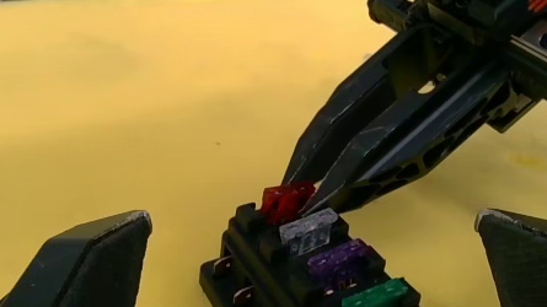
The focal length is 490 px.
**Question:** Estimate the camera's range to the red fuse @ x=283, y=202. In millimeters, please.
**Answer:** Around 156 mm.

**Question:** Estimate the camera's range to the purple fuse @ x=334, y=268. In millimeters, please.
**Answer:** Around 140 mm.

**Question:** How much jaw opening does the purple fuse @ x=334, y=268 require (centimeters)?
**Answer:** About 1.1 cm across.

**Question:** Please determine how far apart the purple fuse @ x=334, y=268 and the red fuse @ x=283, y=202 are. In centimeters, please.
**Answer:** Roughly 2.9 cm.

